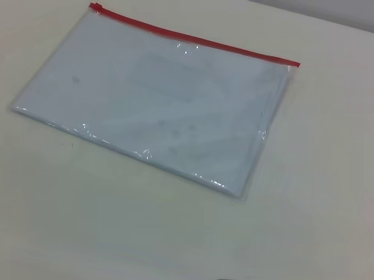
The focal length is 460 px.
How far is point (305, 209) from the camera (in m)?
0.538
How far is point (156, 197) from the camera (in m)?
0.535
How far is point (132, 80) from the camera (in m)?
0.631
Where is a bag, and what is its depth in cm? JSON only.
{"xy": [147, 107], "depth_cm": 60.7}
